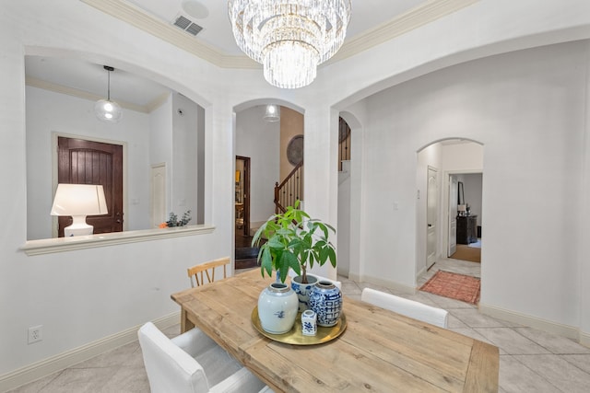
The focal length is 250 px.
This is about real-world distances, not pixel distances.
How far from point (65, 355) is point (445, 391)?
2.73 m

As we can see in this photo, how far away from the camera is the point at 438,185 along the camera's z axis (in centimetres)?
532

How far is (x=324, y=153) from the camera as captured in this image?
10.2 feet

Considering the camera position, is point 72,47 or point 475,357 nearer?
point 475,357

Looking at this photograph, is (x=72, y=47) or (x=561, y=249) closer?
(x=72, y=47)

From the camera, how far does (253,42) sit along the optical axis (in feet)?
5.61

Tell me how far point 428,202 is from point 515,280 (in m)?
1.92

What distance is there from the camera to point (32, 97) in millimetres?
3826

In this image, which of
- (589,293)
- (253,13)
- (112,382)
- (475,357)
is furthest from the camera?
(589,293)

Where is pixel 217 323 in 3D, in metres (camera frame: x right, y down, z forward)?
(-0.42, 0.68, 1.36)

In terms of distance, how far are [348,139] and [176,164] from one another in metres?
3.45

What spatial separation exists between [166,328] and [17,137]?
2.11 metres

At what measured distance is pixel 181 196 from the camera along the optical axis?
4.46m

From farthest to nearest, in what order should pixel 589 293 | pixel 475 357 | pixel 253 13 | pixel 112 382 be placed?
pixel 589 293 → pixel 112 382 → pixel 253 13 → pixel 475 357

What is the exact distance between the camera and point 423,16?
232cm

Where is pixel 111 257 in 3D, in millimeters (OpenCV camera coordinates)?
(-1670, 553, 2293)

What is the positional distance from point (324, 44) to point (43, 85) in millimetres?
4681

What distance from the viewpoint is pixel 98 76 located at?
3721 mm

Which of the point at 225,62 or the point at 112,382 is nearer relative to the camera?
the point at 112,382

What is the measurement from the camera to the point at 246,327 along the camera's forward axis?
1324mm

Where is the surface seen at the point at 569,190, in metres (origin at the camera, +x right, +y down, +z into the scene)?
(2.83, -0.07, 2.61)

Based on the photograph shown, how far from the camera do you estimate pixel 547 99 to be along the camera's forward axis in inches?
107

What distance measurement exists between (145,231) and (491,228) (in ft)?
13.1
